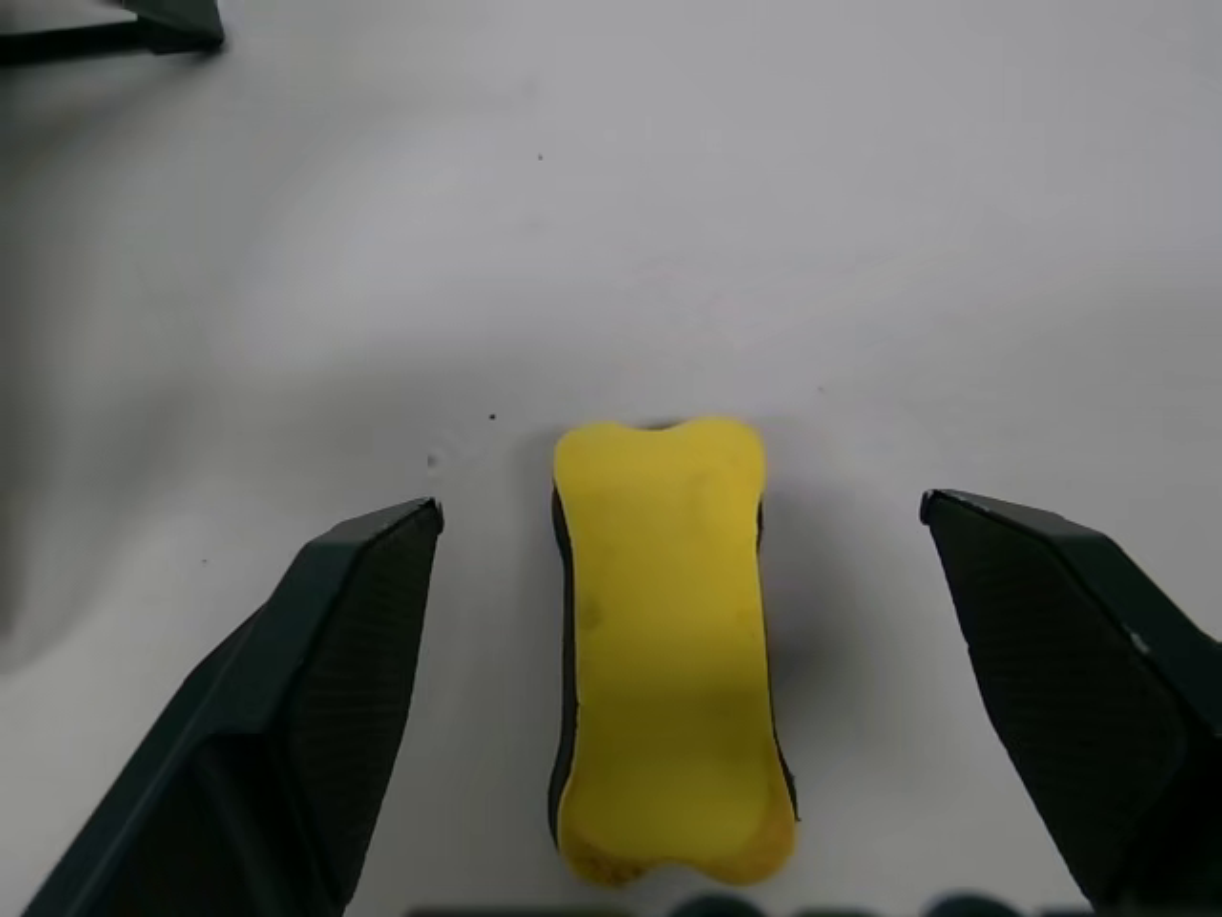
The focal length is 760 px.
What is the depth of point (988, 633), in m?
0.090
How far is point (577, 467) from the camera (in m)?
0.126
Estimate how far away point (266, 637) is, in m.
0.066
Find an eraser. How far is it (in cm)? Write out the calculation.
Location: (665, 631)
Edges: (674, 425), (674, 864)
Size in the image = 864 − 425 = 439 px
Actual size ≈ 6.7 cm
Distance from the camera = focal length × actual size / size in the image = 760 × 6.7 / 439 = 11.6 cm
